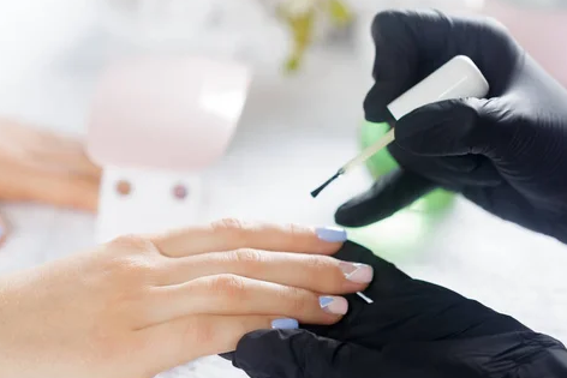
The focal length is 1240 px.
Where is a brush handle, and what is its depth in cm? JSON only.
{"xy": [370, 151], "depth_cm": 43.3}
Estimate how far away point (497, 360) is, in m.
0.390
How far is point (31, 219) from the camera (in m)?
0.501
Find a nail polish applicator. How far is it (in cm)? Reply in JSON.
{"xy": [423, 95], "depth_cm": 42.0}
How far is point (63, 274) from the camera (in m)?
0.429
